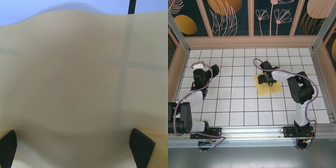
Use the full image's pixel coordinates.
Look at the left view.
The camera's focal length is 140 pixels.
How far does the paper at (70,88) sit from the gripper fingertips?

3.3 centimetres.

